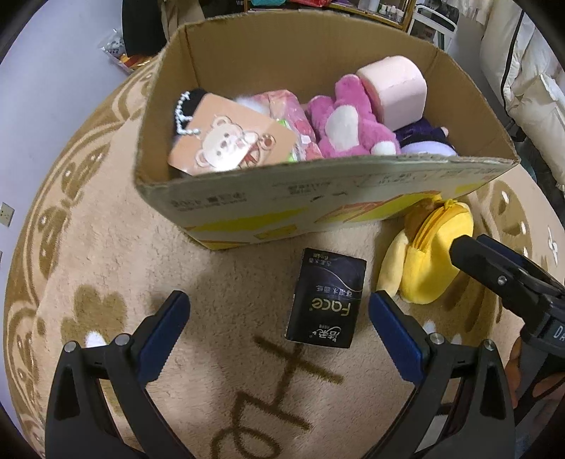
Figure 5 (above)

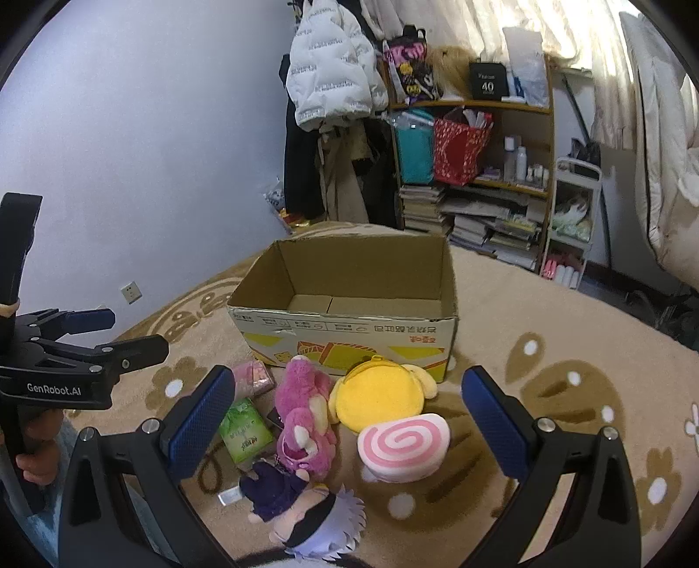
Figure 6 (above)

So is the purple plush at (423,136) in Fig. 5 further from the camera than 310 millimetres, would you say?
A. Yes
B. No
B
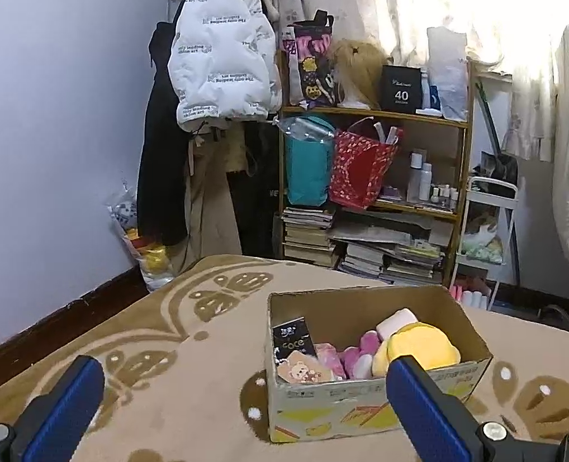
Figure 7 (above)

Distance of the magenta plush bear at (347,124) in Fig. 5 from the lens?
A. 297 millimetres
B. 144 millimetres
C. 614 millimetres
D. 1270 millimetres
B
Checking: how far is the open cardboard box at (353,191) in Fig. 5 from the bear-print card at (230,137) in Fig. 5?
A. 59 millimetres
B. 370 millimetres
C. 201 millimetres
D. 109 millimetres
A
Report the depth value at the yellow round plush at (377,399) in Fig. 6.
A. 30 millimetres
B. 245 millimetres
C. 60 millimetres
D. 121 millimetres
B
